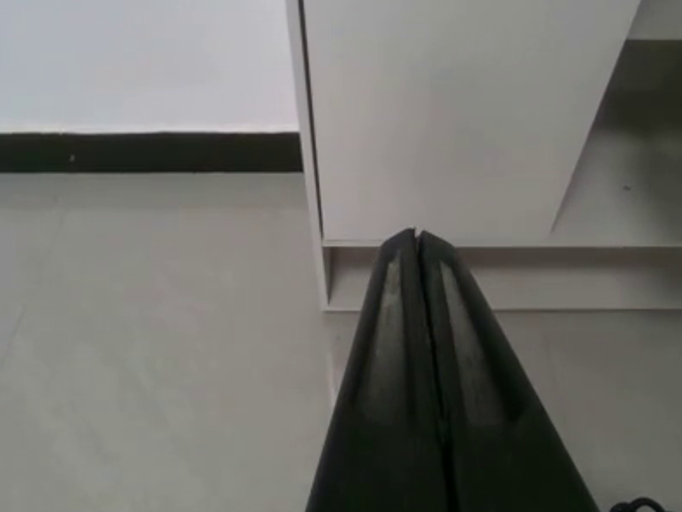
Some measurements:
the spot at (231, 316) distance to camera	0.576 m.
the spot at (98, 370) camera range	0.544 m.
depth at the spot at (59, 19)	0.569 m.
